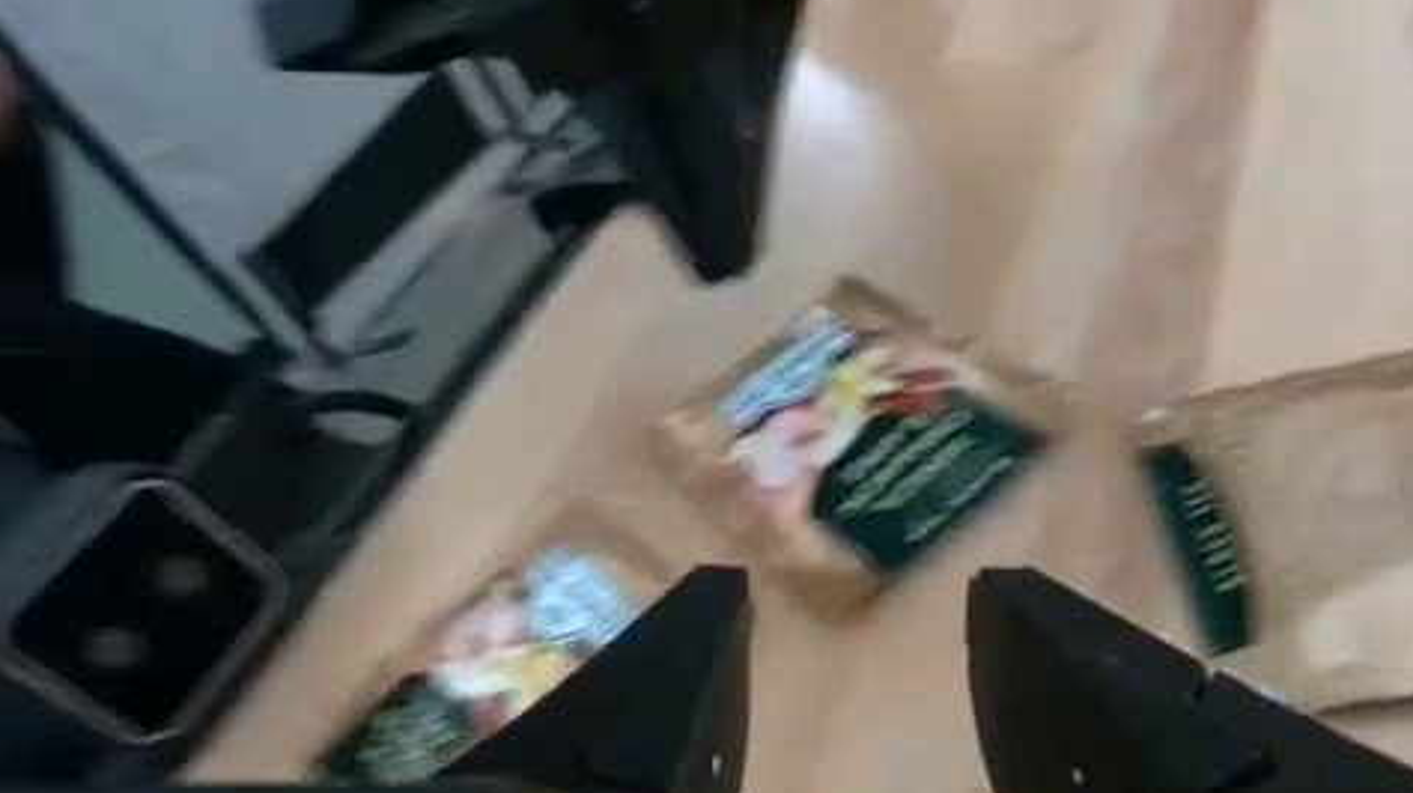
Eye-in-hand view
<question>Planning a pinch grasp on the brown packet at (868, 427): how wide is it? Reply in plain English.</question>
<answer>2.6 inches, roughly.</answer>
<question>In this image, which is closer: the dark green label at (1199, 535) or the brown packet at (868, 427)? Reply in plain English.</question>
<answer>The nearer one is the dark green label.</answer>
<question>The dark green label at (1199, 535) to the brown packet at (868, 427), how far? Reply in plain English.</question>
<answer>It's about 2.8 inches.</answer>
